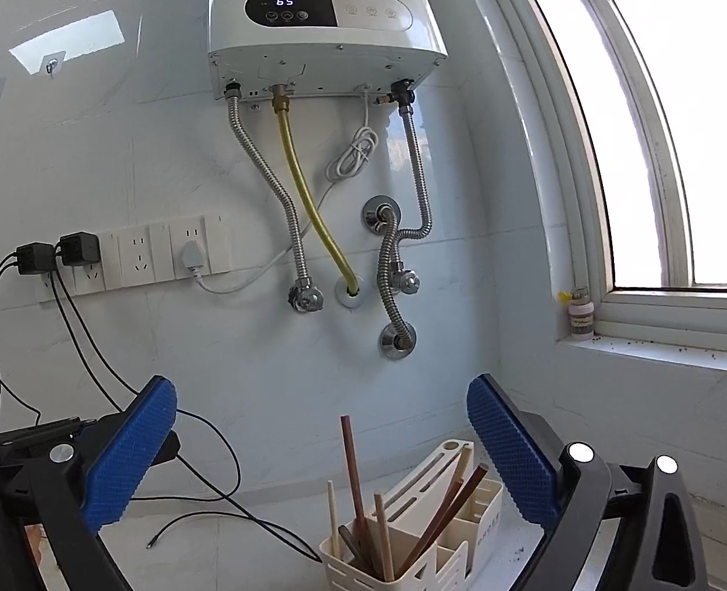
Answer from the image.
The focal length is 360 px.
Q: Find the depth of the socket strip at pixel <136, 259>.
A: 0.451 m
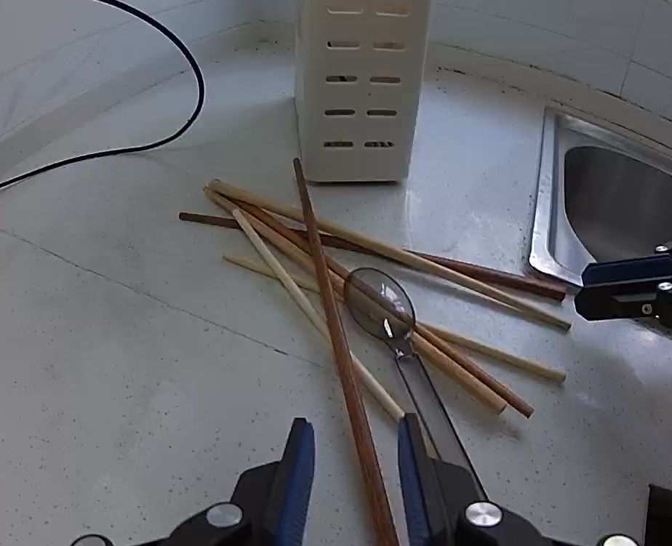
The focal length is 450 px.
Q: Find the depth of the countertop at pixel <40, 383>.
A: 0.186 m
